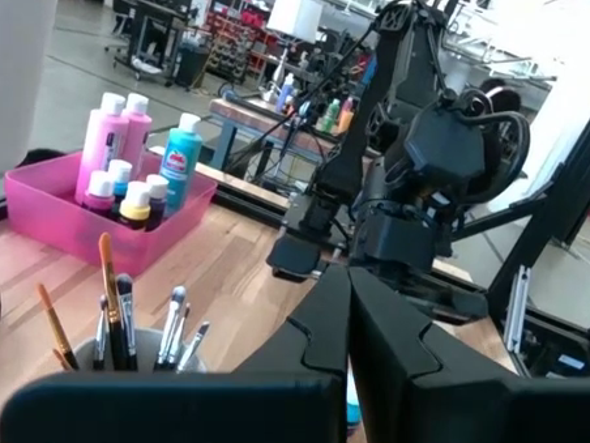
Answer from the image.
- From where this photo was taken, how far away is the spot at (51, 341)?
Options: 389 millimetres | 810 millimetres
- 389 millimetres
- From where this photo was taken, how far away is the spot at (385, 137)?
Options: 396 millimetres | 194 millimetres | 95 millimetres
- 396 millimetres
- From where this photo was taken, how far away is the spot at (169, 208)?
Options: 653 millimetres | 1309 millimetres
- 653 millimetres
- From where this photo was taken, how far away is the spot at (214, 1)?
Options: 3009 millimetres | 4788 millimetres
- 4788 millimetres
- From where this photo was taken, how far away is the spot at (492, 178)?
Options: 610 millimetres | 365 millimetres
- 365 millimetres
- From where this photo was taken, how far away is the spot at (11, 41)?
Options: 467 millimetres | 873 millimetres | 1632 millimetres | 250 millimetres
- 250 millimetres
